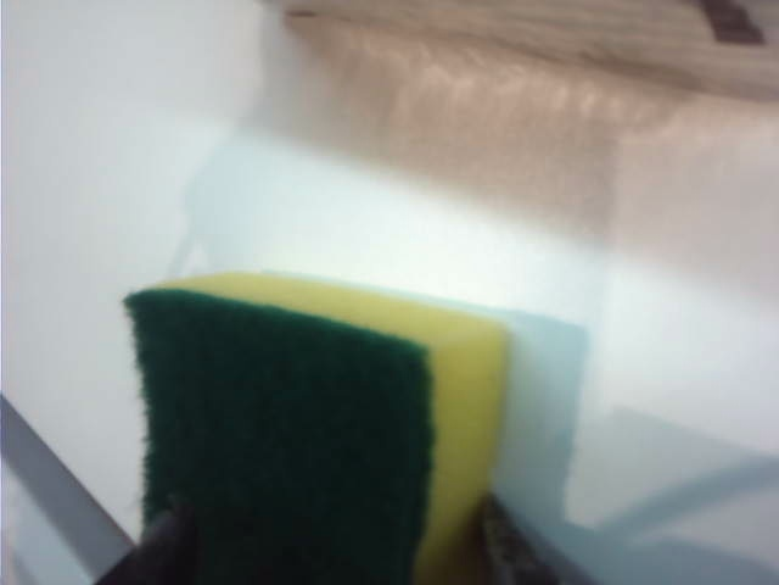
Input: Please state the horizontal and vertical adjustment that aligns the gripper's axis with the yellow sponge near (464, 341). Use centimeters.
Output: Right 1.9 cm, up 3.1 cm
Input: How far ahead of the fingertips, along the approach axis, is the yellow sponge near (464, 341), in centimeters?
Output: 0.6 cm
